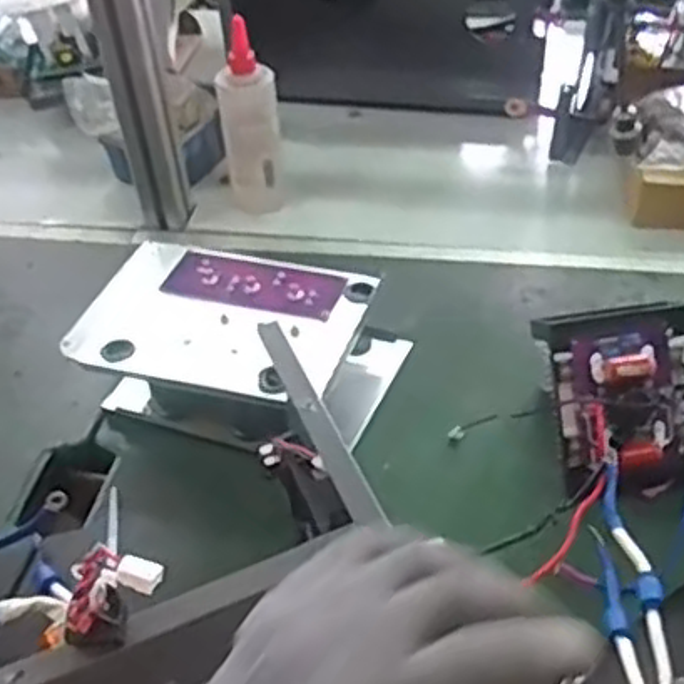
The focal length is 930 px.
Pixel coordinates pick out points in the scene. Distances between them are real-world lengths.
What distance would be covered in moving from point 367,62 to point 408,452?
56.9 cm

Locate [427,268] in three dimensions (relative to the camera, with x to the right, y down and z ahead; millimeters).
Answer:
(77, -64, 832)

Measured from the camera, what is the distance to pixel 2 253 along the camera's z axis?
36.09 inches

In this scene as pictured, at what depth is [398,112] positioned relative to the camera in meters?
1.093

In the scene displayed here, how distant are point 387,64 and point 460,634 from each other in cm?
91.6

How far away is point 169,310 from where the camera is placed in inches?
28.14

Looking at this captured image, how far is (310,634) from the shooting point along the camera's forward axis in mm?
279

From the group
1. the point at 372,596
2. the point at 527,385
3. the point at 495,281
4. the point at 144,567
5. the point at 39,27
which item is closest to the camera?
the point at 372,596

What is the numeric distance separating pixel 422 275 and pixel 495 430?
18.8 centimetres

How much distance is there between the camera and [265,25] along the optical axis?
1.055 metres

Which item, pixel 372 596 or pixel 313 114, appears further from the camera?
pixel 313 114

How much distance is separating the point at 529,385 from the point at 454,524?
0.140 meters

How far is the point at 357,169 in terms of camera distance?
1.004m

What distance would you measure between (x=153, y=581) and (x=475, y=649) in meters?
0.129

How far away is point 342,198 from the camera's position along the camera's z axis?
973 mm

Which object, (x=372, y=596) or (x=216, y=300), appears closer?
(x=372, y=596)

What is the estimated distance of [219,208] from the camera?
3.090ft

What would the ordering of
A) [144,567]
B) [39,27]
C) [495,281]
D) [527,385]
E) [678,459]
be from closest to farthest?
[144,567] < [678,459] < [527,385] < [495,281] < [39,27]

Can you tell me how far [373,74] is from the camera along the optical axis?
3.573 ft

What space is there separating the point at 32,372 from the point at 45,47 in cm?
44.7

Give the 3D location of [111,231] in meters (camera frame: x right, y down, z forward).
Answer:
(-0.221, -0.105, 0.928)

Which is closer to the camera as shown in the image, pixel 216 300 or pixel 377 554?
pixel 377 554

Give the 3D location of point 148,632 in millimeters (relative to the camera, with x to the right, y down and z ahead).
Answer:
(-85, 128, 407)
